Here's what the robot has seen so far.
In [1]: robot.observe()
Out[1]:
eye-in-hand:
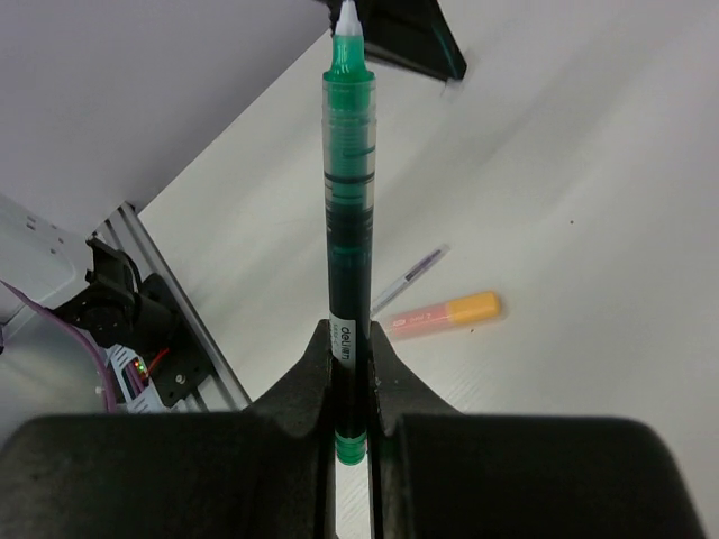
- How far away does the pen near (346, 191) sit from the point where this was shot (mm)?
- 81 millimetres
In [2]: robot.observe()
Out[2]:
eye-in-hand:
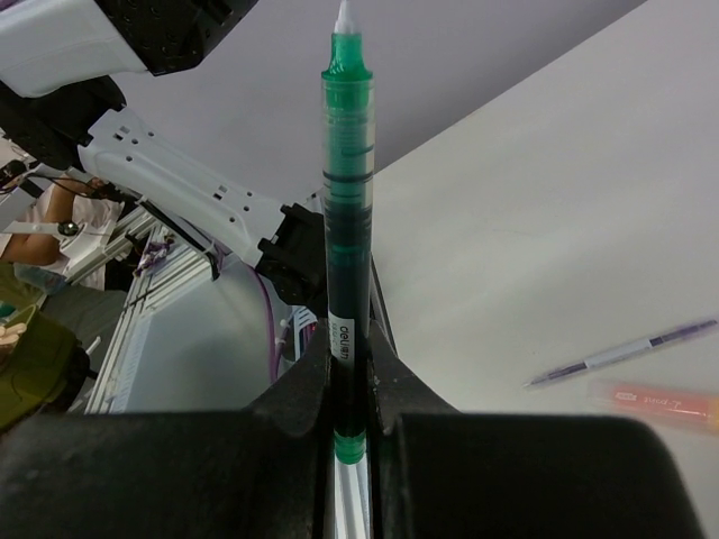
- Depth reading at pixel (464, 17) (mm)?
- 627 millimetres
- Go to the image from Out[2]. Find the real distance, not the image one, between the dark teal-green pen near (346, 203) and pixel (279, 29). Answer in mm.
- 625 millimetres
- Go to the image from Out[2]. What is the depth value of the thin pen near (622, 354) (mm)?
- 336 millimetres
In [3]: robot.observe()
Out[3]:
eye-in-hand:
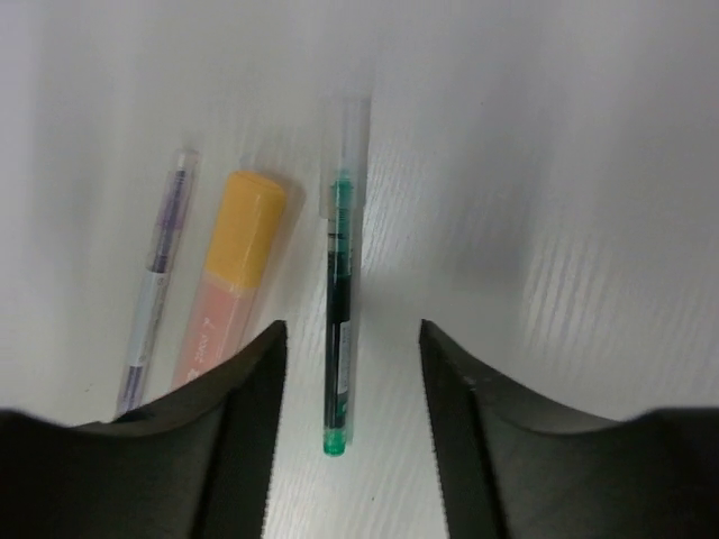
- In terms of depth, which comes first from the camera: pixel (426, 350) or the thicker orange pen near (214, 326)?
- pixel (426, 350)
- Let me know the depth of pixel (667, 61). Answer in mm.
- 133 millimetres
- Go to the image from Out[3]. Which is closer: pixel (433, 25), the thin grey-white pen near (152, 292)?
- pixel (433, 25)
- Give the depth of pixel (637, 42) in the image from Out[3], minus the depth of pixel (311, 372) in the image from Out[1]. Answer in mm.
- 35 millimetres
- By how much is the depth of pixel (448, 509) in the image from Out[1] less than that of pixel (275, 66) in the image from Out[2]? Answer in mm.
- 607 millimetres
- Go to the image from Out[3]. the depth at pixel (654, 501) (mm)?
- 36 millimetres
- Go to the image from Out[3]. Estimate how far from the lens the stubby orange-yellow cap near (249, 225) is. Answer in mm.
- 163 millimetres
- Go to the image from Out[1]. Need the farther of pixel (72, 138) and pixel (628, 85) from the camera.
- pixel (72, 138)
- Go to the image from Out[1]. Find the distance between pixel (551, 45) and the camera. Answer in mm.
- 513 millimetres
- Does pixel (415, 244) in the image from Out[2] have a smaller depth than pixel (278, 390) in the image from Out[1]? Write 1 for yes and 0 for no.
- 0
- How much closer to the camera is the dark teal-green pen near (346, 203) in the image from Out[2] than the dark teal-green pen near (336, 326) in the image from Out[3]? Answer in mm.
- 88 millimetres
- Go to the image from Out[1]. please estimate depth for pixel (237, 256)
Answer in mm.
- 566 millimetres
